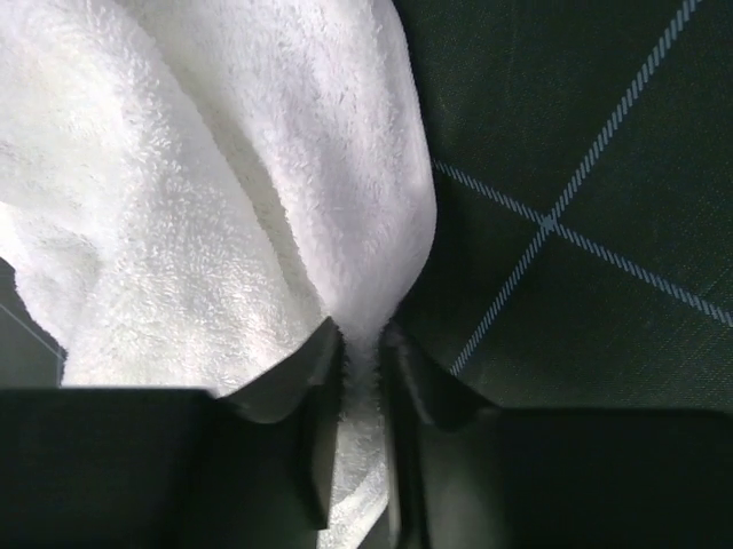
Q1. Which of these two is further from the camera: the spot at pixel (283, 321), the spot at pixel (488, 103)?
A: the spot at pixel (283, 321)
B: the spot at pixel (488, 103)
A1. A

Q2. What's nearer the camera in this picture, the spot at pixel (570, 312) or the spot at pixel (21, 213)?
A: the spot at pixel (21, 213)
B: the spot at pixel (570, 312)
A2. B

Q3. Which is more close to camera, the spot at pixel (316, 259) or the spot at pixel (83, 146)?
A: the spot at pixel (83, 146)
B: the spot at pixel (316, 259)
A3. B

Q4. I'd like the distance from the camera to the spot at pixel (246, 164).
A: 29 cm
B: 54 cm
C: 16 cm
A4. C

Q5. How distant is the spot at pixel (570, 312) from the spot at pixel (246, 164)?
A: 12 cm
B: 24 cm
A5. A

